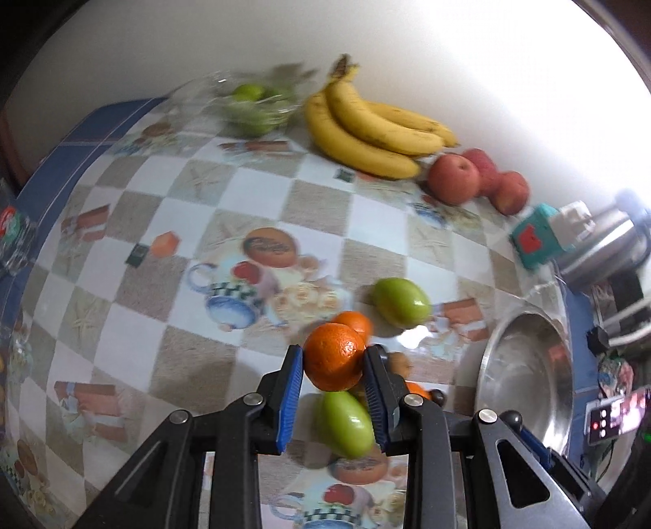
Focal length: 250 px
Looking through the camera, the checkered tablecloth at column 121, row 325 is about 16 cm away.
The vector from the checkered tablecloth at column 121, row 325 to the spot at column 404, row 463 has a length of 28 cm.
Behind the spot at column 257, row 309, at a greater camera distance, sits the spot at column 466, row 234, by 10 cm.
